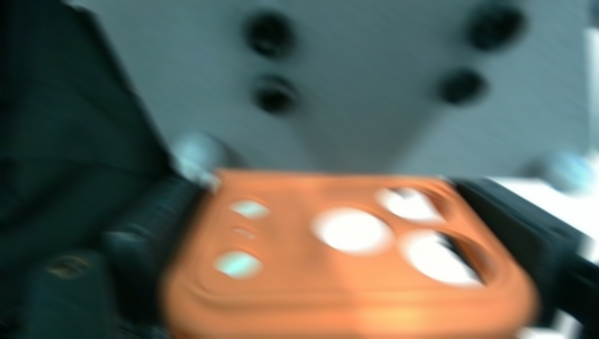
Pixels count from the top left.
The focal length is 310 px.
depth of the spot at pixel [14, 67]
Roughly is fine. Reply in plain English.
The z-distance from the camera to the spot at pixel [14, 67] is 229 millimeters.
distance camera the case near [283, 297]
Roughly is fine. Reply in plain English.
In this image, the depth of the case near [283, 297] is roughly 54 millimeters.
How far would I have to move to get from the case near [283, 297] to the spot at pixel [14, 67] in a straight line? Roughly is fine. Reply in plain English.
The Euclidean distance from the case near [283, 297] to the spot at pixel [14, 67] measures 291 millimeters.
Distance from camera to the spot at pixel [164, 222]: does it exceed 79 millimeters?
no
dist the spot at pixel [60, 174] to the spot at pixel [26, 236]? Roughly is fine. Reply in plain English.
The actual distance between the spot at pixel [60, 174] and the spot at pixel [26, 236] is close to 49 millimeters.
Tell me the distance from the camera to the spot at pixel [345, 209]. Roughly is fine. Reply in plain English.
The spot at pixel [345, 209] sits 75 millimeters from the camera.
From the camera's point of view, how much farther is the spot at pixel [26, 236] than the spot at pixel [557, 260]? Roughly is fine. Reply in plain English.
Along the optical axis, the spot at pixel [26, 236] lies beyond the spot at pixel [557, 260] by 161 millimeters.
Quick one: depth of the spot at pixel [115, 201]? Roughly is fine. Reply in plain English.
From the viewpoint of this photo, the spot at pixel [115, 201] is 248 millimeters away.
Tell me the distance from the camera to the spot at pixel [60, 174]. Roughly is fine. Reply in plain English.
The depth at the spot at pixel [60, 174] is 223 millimeters.
